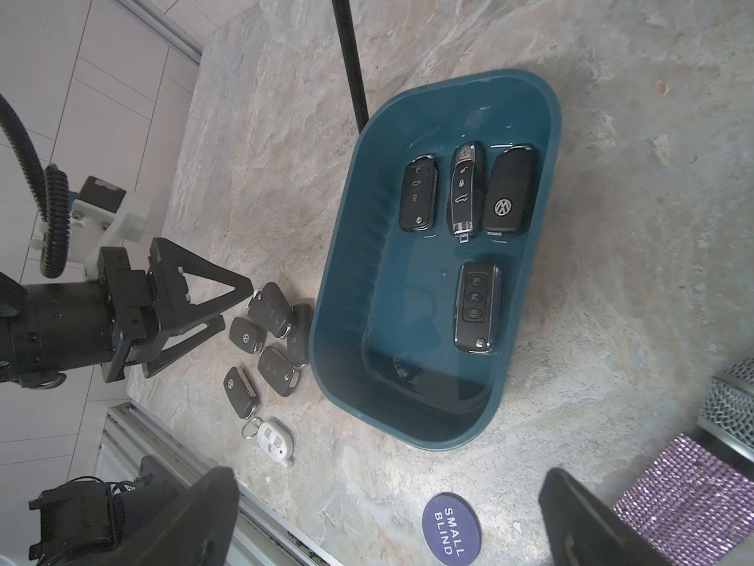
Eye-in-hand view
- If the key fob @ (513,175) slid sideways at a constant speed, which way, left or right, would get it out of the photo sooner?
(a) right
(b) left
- (a) right
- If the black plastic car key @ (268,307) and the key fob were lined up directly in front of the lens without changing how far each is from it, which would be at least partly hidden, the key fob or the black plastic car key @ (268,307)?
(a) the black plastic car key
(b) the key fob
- (a) the black plastic car key
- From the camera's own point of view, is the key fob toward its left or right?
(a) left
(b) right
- (b) right
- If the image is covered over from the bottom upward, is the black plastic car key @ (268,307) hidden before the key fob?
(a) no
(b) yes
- (b) yes
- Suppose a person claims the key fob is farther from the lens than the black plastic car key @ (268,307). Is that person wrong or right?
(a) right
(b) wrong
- (b) wrong
